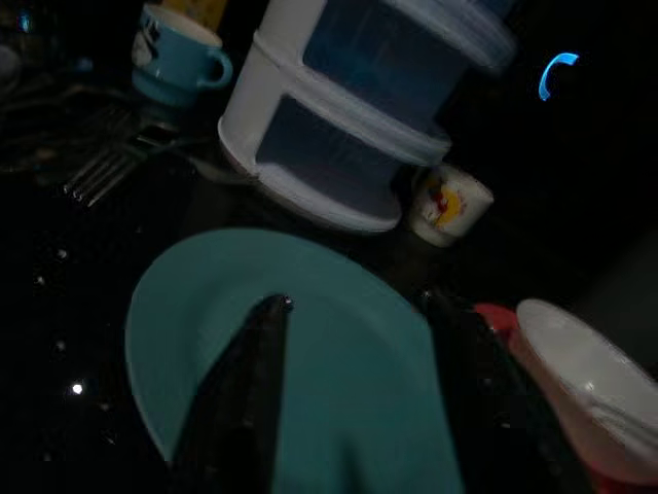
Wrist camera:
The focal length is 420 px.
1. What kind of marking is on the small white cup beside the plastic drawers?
A red and yellow printed picture
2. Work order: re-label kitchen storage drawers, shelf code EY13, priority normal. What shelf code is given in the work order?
The shelf code is EY13.
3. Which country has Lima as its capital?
Peru
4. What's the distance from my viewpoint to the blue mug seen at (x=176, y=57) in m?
0.410
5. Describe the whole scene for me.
The scene is dark, with a teal plate in the middle of a black surface and dark gripper fingers in front of it. Behind the plate are a white drawer unit with see-through fronts, a blue mug, a small white cup and a fork. On the right is a pinkish-red vessel with a white inside.
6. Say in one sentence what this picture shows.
A dimly lit dark surface holds a teal plate, several cups, a fork and a white drawer unit, with two dark gripper fingers reaching in over the plate.
